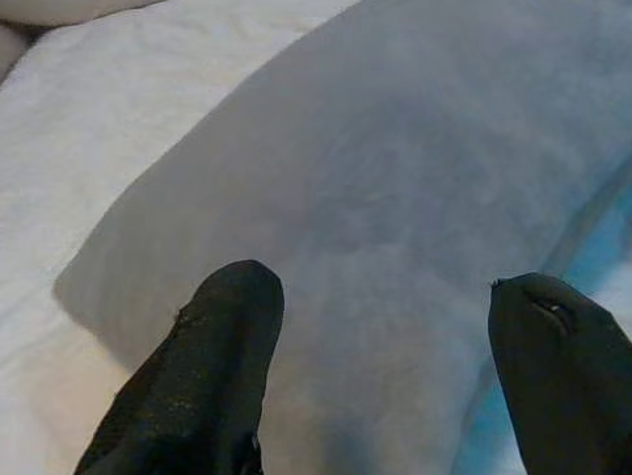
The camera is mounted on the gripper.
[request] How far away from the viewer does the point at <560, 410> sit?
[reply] 7.1 centimetres.
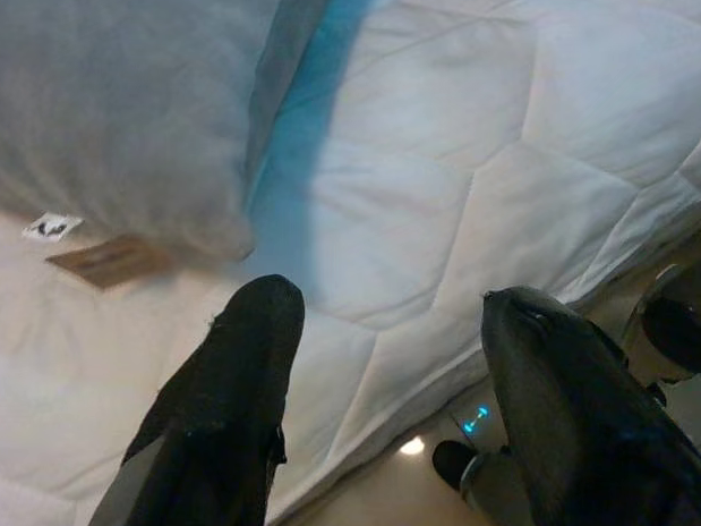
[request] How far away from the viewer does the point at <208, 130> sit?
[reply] 16.6 centimetres.
